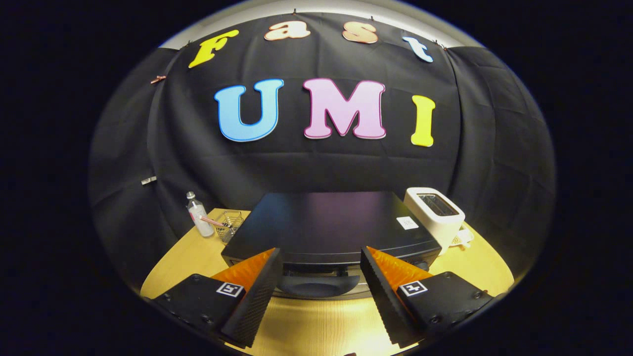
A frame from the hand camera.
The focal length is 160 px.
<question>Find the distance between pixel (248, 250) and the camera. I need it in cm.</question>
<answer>18.9 cm</answer>
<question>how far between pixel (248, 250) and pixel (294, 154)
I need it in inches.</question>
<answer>20.5 in</answer>
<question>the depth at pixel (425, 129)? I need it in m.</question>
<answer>0.640 m</answer>
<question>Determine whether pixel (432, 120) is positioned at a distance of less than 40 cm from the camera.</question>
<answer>no</answer>
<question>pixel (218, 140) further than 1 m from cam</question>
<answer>no</answer>
